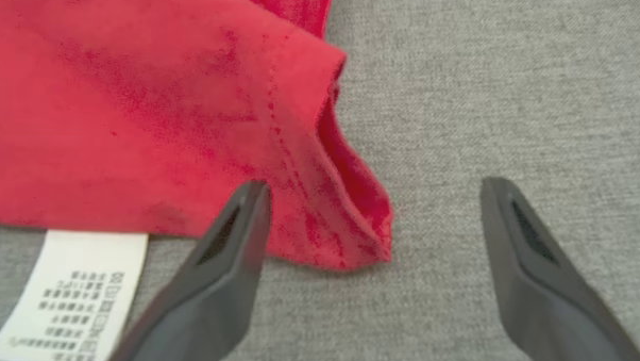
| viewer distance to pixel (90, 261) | 0.124 m. |
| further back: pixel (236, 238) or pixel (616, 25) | Pixel (616, 25). |
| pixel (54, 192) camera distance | 0.128 m. |
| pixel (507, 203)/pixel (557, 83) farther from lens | Pixel (557, 83). |
